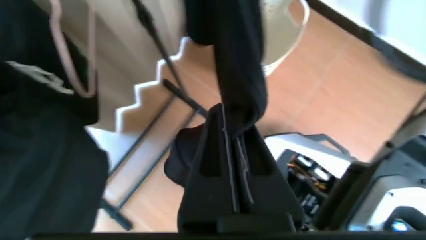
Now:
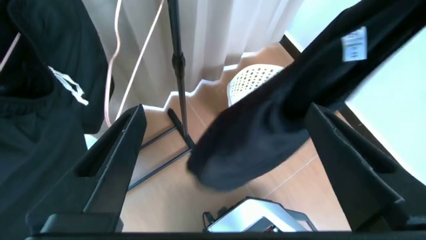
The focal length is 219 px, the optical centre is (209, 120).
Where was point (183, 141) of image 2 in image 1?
[188, 106]
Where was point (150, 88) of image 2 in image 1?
[135, 64]
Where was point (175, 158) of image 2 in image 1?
[186, 124]
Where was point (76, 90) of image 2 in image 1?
[52, 80]
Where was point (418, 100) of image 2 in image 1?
out of view
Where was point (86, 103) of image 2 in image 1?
[72, 92]
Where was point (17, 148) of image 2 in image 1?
[11, 149]
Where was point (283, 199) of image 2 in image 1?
[300, 127]
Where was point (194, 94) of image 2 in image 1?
[180, 55]
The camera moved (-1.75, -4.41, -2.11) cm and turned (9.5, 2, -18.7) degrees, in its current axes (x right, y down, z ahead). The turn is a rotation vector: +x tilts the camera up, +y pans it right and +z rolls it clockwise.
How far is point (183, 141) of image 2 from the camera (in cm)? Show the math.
In image 1: (188, 106)
Lens distortion: small
Corrected for the turn = (188, 106) rotated by (-9.5, -2, 18.7) degrees = (180, 134)
Shift in y = 134 - 141 = -7 px, too small to triangulate
Depth by eye ~ 135.4 cm
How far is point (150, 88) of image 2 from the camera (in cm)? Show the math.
In image 1: (135, 64)
Lens distortion: small
Corrected for the turn = (135, 64) rotated by (-9.5, -2, 18.7) degrees = (145, 79)
Shift in y = 79 - 88 = -9 px, too small to triangulate
Depth by eye ~ 115.8 cm
